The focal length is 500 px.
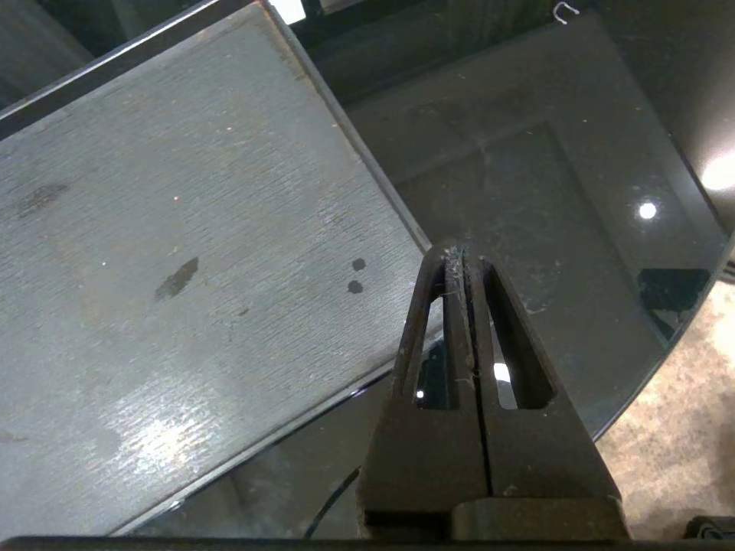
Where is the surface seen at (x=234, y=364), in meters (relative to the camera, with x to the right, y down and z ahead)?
(-0.067, 0.046, 0.262)

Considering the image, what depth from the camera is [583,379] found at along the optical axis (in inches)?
9.60

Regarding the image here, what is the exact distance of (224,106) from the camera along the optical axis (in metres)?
0.294

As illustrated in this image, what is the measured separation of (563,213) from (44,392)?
0.955ft

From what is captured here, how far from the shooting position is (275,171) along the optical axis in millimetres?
281

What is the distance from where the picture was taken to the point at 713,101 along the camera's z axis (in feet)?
0.866

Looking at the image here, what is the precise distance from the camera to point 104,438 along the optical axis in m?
0.263

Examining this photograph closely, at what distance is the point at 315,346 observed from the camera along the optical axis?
25.8cm

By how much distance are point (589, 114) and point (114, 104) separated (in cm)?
27.5

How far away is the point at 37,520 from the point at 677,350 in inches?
28.29

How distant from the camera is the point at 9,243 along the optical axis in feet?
0.965

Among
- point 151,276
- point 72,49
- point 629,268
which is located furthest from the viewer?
point 72,49

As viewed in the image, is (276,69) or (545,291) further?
(276,69)

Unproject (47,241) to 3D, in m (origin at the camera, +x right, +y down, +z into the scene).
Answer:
(-0.175, -0.019, 0.291)

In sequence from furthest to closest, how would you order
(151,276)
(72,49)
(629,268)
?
(72,49), (151,276), (629,268)

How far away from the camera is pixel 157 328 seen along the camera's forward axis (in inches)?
10.71

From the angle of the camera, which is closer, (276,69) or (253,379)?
(253,379)

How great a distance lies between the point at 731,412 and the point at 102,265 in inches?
29.18

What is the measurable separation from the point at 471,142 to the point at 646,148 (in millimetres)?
99

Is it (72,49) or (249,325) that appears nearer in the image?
(249,325)

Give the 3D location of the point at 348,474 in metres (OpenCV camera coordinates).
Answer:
(-0.008, 0.099, 0.248)

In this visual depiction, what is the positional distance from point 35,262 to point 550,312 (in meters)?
0.282

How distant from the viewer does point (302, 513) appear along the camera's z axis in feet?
0.806
